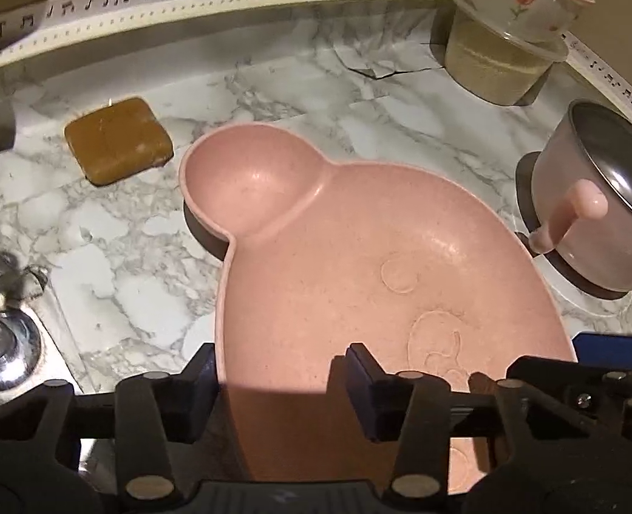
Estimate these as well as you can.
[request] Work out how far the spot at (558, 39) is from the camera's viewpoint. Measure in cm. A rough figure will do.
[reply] 32 cm.
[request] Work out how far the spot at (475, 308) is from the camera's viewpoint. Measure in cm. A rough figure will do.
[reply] 22 cm.
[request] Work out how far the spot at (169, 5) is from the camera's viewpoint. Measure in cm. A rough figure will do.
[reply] 22 cm.
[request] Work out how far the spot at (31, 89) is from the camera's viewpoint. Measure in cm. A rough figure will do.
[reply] 20 cm.
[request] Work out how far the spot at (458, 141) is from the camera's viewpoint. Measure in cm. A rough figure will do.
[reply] 31 cm.
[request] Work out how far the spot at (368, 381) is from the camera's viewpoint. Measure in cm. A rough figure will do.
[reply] 11 cm.
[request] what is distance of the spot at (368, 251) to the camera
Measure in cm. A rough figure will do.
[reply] 22 cm.
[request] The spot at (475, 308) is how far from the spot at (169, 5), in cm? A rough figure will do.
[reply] 24 cm.
